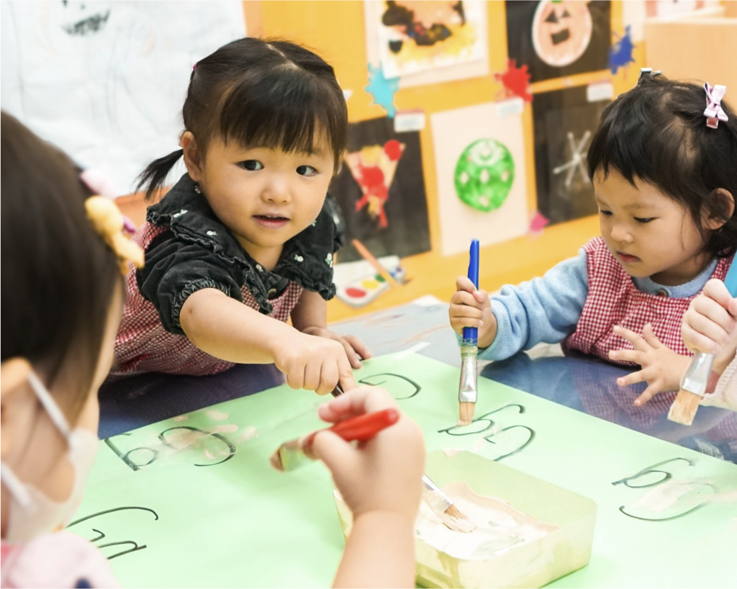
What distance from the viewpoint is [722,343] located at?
597 millimetres

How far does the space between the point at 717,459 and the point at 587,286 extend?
0.94ft

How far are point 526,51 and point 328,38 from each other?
0.37 metres

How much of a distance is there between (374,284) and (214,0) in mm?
471

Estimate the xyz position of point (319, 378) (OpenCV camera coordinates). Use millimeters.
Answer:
(-34, 58, 622)

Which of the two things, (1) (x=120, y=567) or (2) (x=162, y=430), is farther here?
(2) (x=162, y=430)

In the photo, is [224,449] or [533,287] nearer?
[224,449]

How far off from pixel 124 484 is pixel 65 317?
35cm

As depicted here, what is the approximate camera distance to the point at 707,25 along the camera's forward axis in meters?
1.42

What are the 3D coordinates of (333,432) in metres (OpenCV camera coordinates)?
(-0.02, 0.07, 0.42)

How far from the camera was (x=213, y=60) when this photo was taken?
79 centimetres

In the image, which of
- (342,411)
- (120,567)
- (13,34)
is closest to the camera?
(342,411)

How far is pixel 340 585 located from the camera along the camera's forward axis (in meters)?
0.38

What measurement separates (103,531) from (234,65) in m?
0.40

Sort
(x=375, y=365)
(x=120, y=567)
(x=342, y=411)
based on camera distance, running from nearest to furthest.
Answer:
(x=342, y=411) → (x=120, y=567) → (x=375, y=365)

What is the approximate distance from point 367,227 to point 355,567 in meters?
0.98

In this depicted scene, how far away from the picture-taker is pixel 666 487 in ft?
1.93

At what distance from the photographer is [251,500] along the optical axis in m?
0.61

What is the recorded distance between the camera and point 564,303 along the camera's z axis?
2.89ft

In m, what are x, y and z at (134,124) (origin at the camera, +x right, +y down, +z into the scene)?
(-0.30, -0.22, 1.13)

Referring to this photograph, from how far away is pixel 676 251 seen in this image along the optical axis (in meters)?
0.79

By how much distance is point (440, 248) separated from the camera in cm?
143
